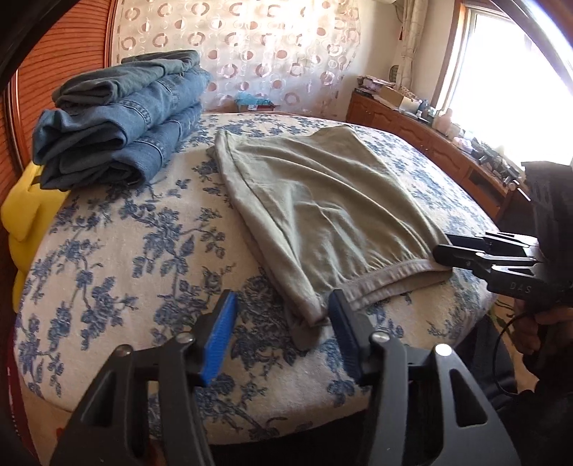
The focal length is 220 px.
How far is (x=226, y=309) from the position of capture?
0.097 meters

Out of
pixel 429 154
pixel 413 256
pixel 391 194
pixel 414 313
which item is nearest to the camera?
pixel 414 313

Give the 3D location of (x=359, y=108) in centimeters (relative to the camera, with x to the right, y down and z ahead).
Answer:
(75.7, -130.9, 185.8)

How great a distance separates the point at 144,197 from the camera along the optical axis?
0.582 feet

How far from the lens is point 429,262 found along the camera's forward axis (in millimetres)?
160

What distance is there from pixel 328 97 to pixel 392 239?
2227mm

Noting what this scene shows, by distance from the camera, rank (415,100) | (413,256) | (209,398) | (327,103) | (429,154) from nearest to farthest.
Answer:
1. (209,398)
2. (413,256)
3. (429,154)
4. (415,100)
5. (327,103)

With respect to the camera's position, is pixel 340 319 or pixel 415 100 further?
pixel 415 100

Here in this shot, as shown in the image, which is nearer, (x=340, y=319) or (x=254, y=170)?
(x=340, y=319)

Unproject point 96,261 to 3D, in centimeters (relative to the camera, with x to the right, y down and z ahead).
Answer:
(-14.3, 1.8, 12.1)

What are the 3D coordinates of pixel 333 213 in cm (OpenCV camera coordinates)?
(4.0, -2.0, 17.5)

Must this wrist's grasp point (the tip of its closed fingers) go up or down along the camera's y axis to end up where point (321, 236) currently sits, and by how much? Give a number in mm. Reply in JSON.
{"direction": "up", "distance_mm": 36}

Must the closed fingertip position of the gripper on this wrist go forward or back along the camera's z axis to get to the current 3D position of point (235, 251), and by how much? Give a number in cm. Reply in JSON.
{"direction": "forward", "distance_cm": 2.3}

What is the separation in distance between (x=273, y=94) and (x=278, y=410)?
2.204m

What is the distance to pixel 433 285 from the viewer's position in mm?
160

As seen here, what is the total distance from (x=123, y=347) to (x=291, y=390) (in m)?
0.083

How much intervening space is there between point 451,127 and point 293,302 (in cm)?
188.2

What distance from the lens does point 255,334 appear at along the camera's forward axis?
0.115m

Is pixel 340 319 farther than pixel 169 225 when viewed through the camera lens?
No

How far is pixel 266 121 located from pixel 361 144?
0.651 ft

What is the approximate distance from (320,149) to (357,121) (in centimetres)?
210.3

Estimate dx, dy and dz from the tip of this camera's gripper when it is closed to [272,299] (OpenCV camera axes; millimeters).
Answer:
(-7, 3, 2)

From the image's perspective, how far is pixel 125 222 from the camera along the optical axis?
0.153 m

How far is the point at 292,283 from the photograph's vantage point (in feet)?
0.409

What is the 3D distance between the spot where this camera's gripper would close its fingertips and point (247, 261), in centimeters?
3.7

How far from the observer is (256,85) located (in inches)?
65.38

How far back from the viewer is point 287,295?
12.8 cm
